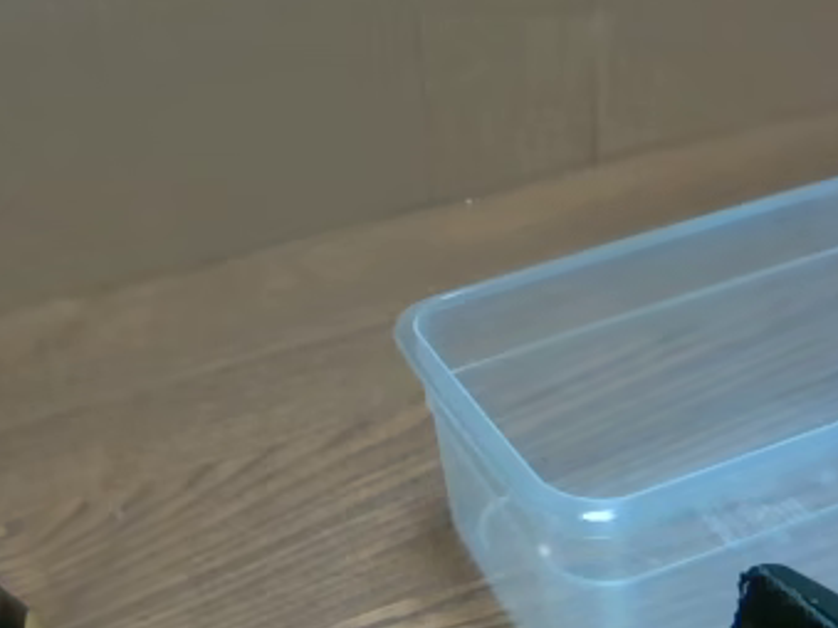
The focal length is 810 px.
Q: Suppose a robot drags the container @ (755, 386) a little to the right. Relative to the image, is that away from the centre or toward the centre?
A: away from the centre
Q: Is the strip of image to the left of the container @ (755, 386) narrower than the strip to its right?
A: no
